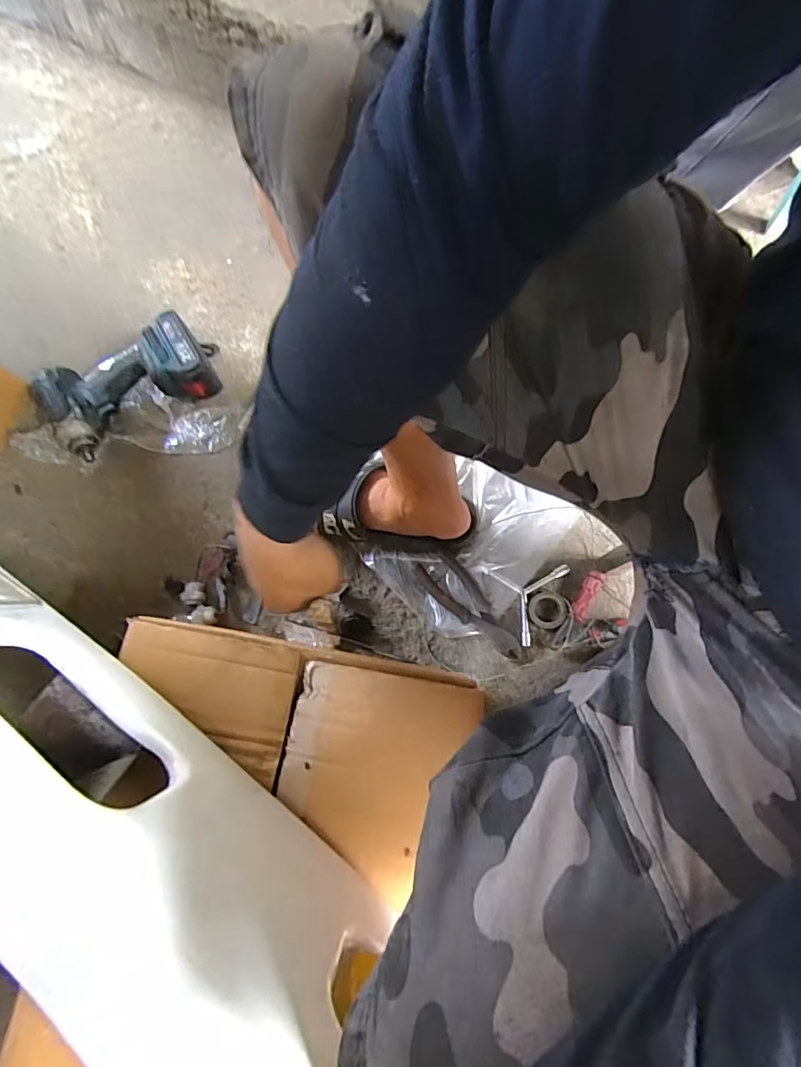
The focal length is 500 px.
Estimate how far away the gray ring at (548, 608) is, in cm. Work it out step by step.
Edge pixels: (548, 590), (548, 631)
Real size ≈ 5.3 cm
Apparent size = 631 − 590 = 41 px
Depth = focal length × real size ÷ apparent size = 500 × 5.3 ÷ 41 = 64.6 cm
